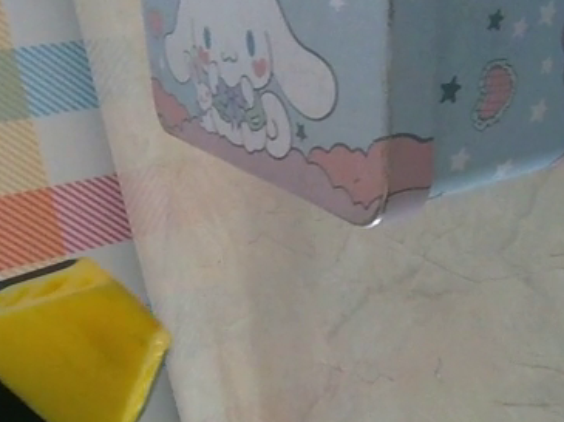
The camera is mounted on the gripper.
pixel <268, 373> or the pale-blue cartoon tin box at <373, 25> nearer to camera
the pale-blue cartoon tin box at <373, 25>
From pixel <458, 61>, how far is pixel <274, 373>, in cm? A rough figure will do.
about 32 centimeters
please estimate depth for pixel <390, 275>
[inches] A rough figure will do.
about 11 inches
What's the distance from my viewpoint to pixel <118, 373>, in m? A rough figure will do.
about 0.14 meters
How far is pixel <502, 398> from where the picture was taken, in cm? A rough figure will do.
about 24 centimeters
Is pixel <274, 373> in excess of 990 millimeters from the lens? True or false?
false
